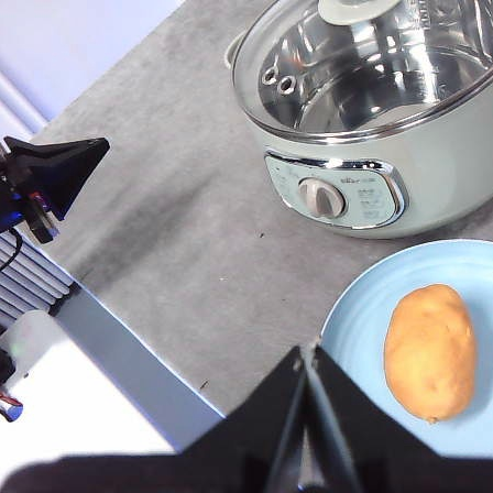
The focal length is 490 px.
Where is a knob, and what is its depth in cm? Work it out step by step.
Position in the image: (321, 197)
Opposite edges: (302, 180), (338, 216)
Span in the image = sqrt((338 - 302)^2 + (216 - 180)^2) = 51 px
True span: about 4.0 cm
Depth = focal length * true span / span in the image = 490 * 4.0 / 51 = 38.4 cm
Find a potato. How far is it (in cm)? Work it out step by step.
Position in the image: (431, 343)
Opposite edges: (430, 285), (430, 422)
Span in the image = 422 - 285 = 137 px
True span: about 9.1 cm
Depth = focal length * true span / span in the image = 490 * 9.1 / 137 = 32.5 cm
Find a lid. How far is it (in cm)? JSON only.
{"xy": [370, 74], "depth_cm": 48.8}
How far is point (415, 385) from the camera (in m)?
0.319
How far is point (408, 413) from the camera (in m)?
0.357
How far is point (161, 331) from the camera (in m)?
0.478
